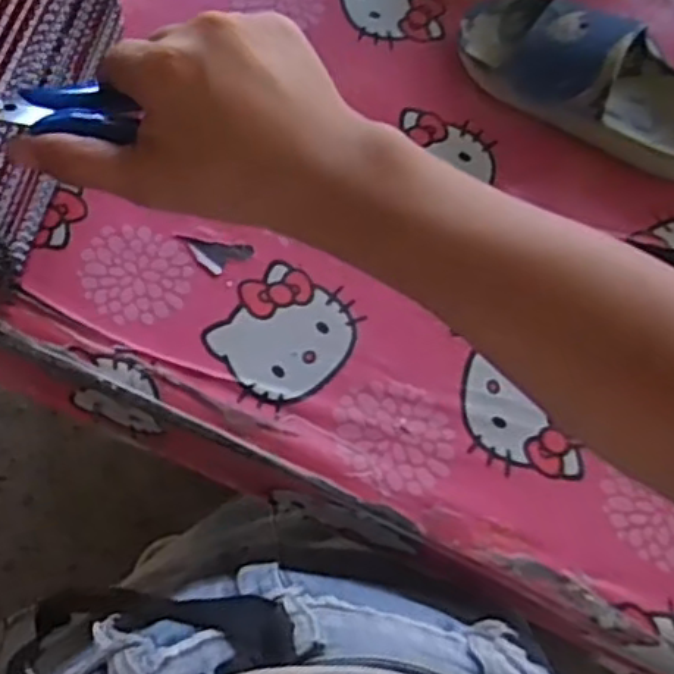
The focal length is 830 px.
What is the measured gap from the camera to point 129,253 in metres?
0.489

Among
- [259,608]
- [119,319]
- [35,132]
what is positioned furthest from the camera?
[119,319]

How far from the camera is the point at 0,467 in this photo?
124.5 centimetres

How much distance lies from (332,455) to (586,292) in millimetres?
208

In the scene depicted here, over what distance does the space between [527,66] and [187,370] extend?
0.292m

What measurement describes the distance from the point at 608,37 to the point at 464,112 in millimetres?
94

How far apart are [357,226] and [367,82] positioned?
0.302m

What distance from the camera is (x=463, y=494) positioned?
1.625 ft

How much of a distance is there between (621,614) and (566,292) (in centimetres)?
24.9

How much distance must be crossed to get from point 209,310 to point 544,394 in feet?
0.708

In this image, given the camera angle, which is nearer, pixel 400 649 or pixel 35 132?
pixel 35 132

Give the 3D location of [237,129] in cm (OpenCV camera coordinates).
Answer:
(-3.5, -7.2, 28.4)

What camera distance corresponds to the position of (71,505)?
128.0 centimetres

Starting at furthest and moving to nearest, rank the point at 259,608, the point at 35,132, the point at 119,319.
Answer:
the point at 119,319, the point at 259,608, the point at 35,132

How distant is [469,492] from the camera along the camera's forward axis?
0.496 meters

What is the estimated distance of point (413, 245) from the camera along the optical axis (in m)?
0.310

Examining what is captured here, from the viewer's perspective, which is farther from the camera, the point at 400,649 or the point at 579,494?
the point at 579,494

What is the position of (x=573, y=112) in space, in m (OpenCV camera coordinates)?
(0.145, -0.146, 0.559)

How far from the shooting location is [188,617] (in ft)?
1.359

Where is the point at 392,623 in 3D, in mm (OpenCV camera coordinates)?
(20, 127, 420)

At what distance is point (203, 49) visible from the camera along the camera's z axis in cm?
27.5

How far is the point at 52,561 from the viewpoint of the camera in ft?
4.115
